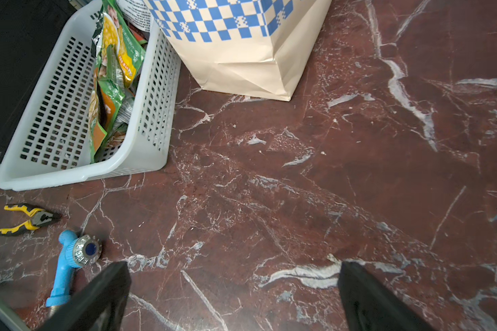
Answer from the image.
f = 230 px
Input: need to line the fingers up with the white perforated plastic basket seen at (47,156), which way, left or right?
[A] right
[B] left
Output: [B] left
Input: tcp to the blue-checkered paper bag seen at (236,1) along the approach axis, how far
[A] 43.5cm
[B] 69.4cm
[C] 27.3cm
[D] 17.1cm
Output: [D] 17.1cm
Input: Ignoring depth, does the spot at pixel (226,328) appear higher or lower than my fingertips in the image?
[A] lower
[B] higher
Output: [A] lower
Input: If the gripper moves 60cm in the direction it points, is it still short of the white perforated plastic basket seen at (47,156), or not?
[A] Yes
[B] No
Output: [B] No
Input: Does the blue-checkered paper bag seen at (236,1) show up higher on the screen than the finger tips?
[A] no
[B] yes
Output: [B] yes
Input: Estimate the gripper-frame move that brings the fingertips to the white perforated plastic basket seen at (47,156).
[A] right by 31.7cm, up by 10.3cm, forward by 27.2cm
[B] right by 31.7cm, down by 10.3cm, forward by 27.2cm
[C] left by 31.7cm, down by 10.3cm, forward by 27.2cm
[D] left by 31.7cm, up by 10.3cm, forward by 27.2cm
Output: [C] left by 31.7cm, down by 10.3cm, forward by 27.2cm
